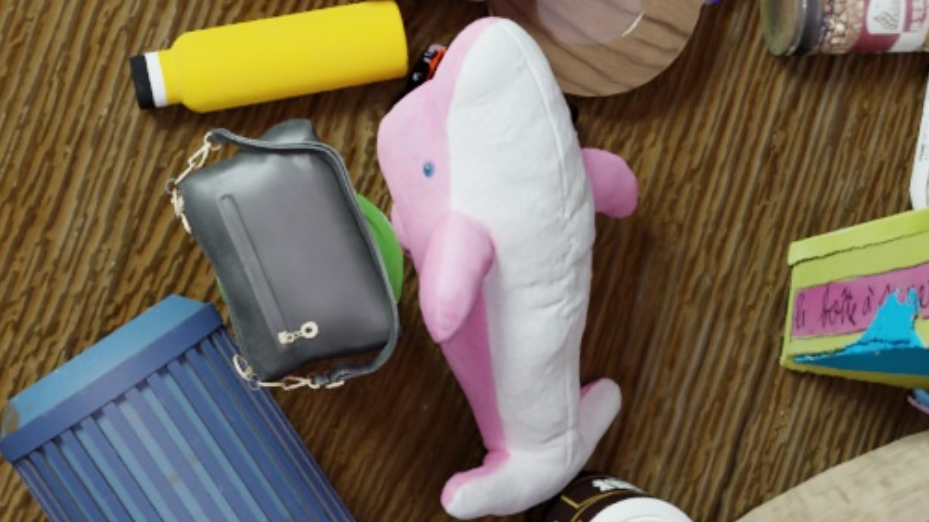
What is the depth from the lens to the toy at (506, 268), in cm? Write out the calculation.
Edge pixels: (471, 22), (560, 492)
Real size parallel to the image plane ≈ 25.0 cm
Apparent size = √((560 - 471)² + (492 - 22)²) = 478 px
Focal length ≈ 1700 px
Distance from the camera = focal length × real size / apparent size = 1700 × 25.0 / 478 = 88.9 cm
